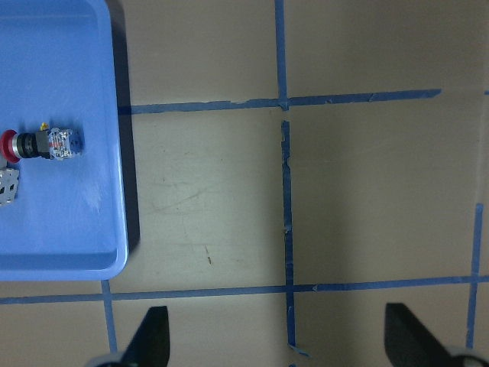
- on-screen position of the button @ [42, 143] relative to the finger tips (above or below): Above.
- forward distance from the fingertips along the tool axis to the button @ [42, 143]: 25cm.
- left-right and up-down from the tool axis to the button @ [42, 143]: 24cm left, 8cm up.
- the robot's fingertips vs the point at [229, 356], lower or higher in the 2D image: Higher.
